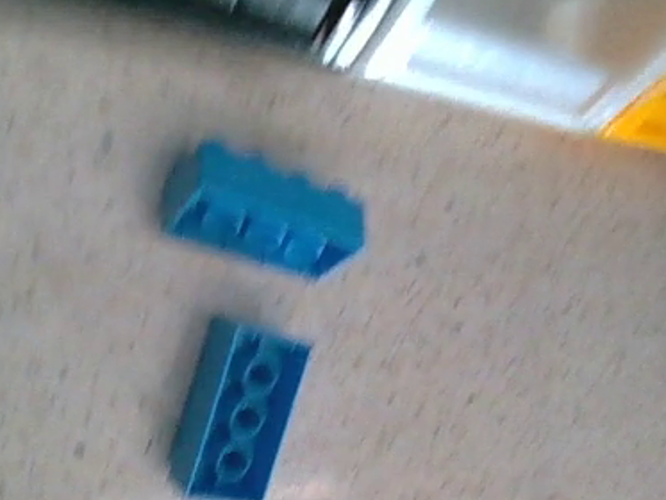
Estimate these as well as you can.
Question: Which is nearer in depth, the white container or the blue lego at column 227, row 200?
Answer: the blue lego

Question: Say how far the blue lego at column 227, row 200 is from the white container at column 552, row 31.
Answer: approx. 18 centimeters

Question: How long is the blue lego at column 227, row 200 from one end to the other?
Answer: approx. 7 centimeters

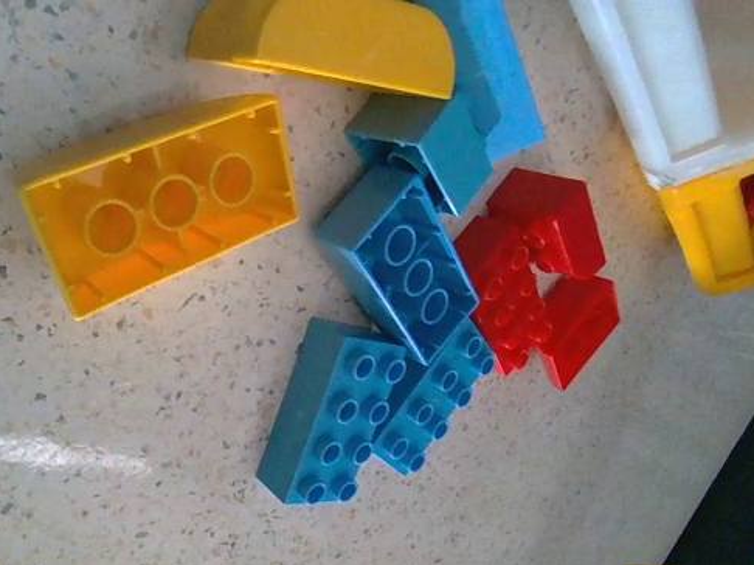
Question: Say how far the small orange-yellow hard-plastic lego brick at column 148, row 201 is from the yellow lego at column 379, row 45.
Answer: approx. 7 centimeters

Question: How long is the small orange-yellow hard-plastic lego brick at column 148, row 201 from one end to the other?
Answer: approx. 6 centimeters

